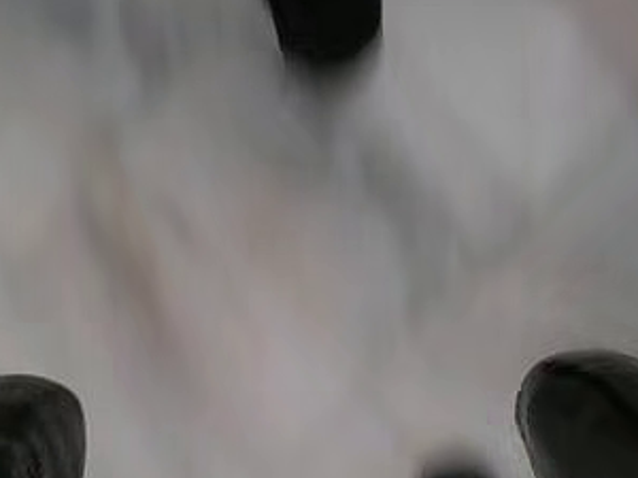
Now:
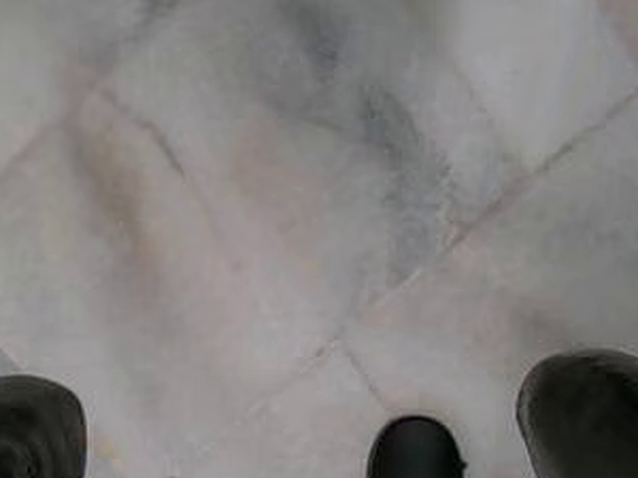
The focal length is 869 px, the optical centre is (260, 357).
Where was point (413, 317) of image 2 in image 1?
[433, 364]
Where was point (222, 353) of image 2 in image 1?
[247, 415]
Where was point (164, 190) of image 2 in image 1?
[178, 260]
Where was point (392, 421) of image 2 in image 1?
[422, 469]
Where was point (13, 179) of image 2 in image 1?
[32, 263]
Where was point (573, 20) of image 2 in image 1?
[562, 59]
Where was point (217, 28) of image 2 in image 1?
[216, 101]
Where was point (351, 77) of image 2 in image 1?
[350, 135]
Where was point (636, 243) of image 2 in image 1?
out of view
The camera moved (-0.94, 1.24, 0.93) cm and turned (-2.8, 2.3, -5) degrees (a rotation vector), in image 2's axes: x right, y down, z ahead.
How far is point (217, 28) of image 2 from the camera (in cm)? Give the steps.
Same point in image 1: (216, 101)
Lens distortion: small
Without the rotation = (216, 101) rotated by (2.8, -2.3, 5) degrees = (205, 49)
Disparity in y = 49 - 28 = 21 px
Pixels from centre = 49 - 357 = -308 px
Depth = (focal length * move down - pixels from centre * move ahead) / disparity = (869 * 1.24 - (-308) * 0.93) / 21 = (1077.56 - (-286.44)) / 21 = 1364 / 21 = 65.0 cm
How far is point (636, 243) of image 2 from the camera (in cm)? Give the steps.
Same point in image 1: out of view, so can't triangulate
Depth by eye ≈ 61.9 cm
